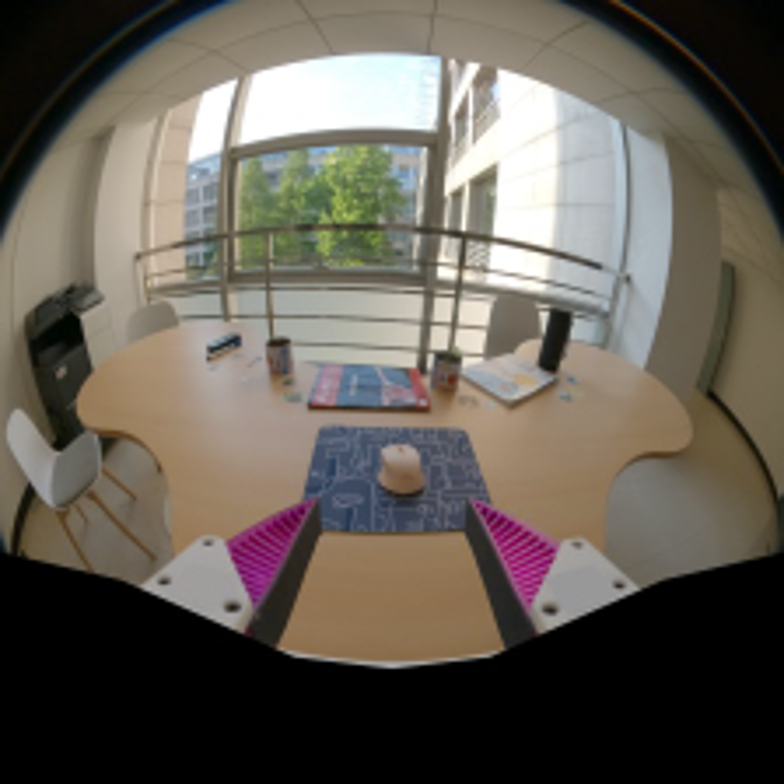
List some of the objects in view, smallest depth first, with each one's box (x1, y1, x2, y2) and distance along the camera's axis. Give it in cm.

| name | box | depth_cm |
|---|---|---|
| beige computer mouse | [378, 444, 427, 494] | 48.0 |
| blue patterned mouse pad | [304, 427, 490, 532] | 53.7 |
| pen cup | [430, 350, 462, 392] | 74.2 |
| red and blue book | [308, 364, 430, 413] | 75.7 |
| pen cup | [266, 336, 294, 374] | 77.0 |
| open magazine | [462, 354, 556, 406] | 83.6 |
| black cylindrical speaker | [539, 308, 574, 371] | 86.6 |
| white chair | [126, 301, 178, 343] | 133.4 |
| white chair | [483, 294, 539, 357] | 161.9 |

